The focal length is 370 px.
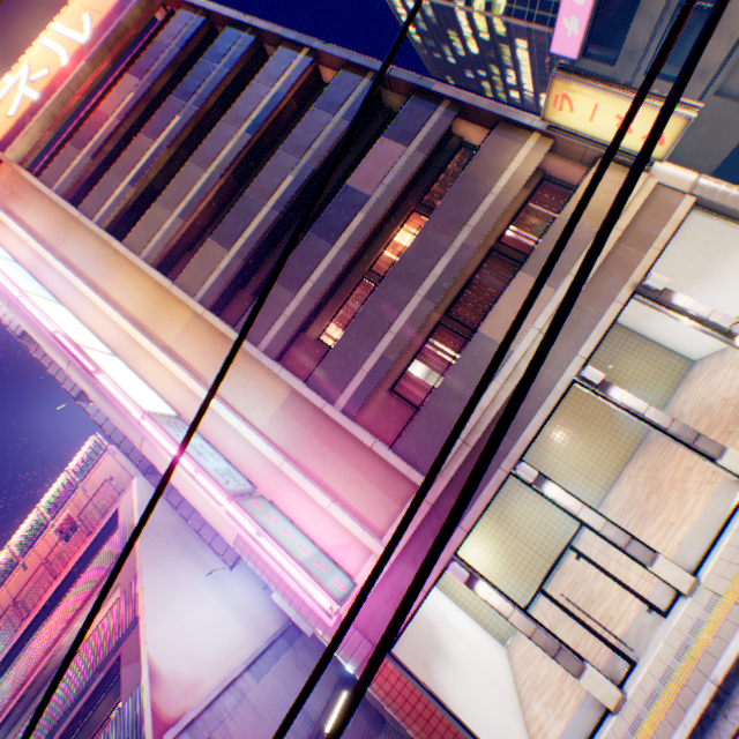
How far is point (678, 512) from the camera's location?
998 centimetres

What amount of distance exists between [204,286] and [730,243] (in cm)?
1557

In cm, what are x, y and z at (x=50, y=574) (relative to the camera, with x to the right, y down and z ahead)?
(-1589, 1020, 1839)

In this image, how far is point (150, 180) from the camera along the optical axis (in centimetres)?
1501

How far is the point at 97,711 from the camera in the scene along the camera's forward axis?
12.2 metres

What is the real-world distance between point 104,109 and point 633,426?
26148 mm

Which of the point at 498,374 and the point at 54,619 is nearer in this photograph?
the point at 498,374

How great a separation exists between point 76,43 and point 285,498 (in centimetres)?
2355

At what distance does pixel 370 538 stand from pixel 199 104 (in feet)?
56.0

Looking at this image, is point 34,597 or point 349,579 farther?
point 34,597

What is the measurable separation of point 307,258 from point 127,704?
533 inches

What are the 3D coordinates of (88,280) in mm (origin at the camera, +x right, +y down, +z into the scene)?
(-10600, -3374, 13930)

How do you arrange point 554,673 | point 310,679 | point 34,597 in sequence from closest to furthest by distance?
1. point 310,679
2. point 554,673
3. point 34,597

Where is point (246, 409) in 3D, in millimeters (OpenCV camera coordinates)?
(-3718, 1204, 11172)

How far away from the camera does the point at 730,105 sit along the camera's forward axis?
16.0 metres

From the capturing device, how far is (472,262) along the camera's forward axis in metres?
11.9

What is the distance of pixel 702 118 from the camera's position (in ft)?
55.9

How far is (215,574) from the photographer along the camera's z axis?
15008 millimetres

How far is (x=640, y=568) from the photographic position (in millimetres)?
9938

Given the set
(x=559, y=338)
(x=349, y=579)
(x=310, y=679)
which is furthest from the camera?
(x=559, y=338)

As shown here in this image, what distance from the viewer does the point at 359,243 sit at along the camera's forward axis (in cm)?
1146

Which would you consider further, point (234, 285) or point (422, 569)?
point (234, 285)

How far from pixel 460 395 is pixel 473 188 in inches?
247
